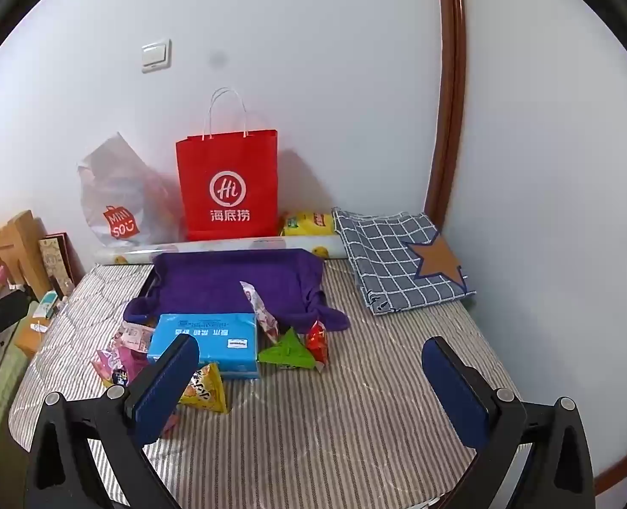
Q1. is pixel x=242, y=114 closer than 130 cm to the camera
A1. yep

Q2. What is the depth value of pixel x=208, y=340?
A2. 31 cm

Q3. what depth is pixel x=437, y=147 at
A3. 66 cm

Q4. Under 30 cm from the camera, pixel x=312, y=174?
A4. nope

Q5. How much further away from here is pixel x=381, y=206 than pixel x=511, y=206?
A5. 31 cm

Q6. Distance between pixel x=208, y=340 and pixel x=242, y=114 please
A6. 54 cm

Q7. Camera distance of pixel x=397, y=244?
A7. 60 cm

